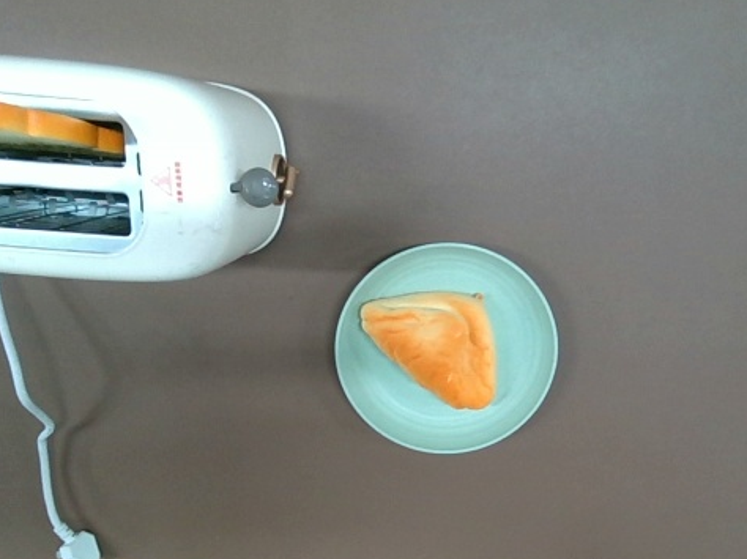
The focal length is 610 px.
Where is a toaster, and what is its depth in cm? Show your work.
Position in the image: (199, 186)
Edge pixels: (95, 277), (113, 66)
Size in the image = sqrt((113 - 95)**2 + (277 - 66)**2) = 212 px
Actual size ~ 12.6 cm
Distance from the camera = focal length * actual size / size in the image = 610 * 12.6 / 212 = 36.3 cm
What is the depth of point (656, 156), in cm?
50.8
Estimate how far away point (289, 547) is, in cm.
62.9
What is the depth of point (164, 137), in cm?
35.3
